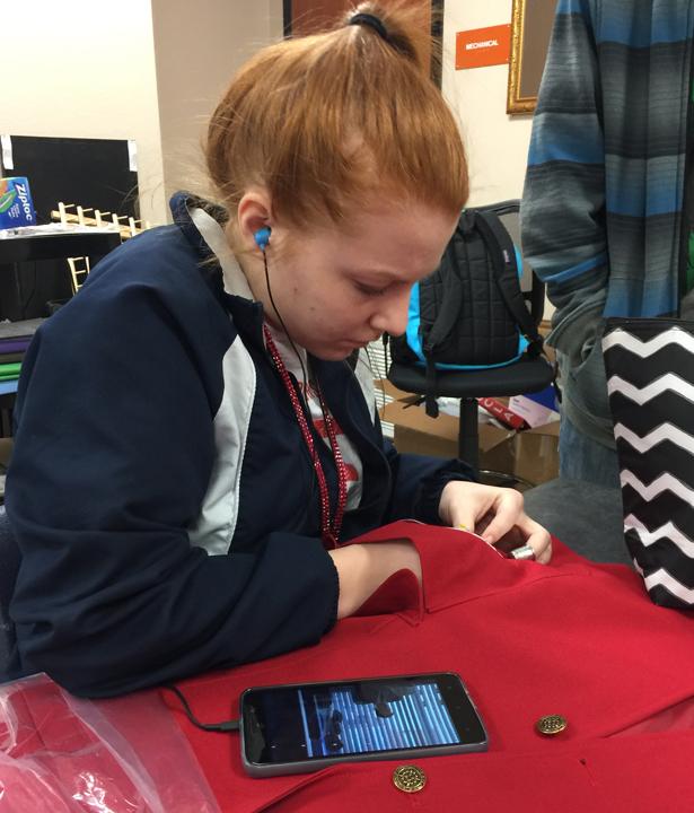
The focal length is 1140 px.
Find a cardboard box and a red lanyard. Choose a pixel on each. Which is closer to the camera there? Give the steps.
Cardboard box: at (492, 440), depth ≈ 260.5 cm
Red lanyard: at (313, 452), depth ≈ 99.3 cm
Depths: 99.3 < 260.5
Closer: red lanyard
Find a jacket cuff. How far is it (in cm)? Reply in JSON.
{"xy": [336, 599], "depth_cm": 89.7}
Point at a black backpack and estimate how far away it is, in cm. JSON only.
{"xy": [470, 305], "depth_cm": 224.2}
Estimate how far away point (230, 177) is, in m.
0.955
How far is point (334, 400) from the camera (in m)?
1.051
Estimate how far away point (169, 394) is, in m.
0.843
